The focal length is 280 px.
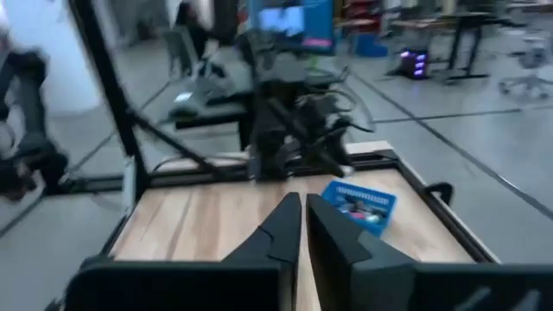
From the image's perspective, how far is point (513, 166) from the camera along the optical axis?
2.31m

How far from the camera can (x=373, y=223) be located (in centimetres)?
58.6

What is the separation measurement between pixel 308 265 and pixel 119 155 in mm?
2731

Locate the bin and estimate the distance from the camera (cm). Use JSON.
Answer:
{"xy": [359, 203], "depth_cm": 63.7}

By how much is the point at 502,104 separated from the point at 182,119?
13.175 feet

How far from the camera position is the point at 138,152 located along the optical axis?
2.410 feet

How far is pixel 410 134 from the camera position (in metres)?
2.94

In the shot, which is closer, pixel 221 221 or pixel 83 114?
pixel 221 221

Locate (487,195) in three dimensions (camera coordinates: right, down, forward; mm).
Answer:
(1522, 286, 2007)

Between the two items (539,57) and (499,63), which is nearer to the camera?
(539,57)

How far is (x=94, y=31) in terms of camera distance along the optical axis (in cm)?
59.2

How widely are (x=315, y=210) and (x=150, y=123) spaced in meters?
0.70

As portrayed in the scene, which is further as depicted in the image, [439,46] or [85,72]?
[439,46]

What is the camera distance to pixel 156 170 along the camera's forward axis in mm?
832

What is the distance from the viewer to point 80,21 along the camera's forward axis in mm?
575

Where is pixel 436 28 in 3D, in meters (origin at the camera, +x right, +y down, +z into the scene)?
(2.563, -2.068, 4.467)

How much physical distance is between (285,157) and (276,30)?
689 millimetres

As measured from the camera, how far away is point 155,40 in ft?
17.94
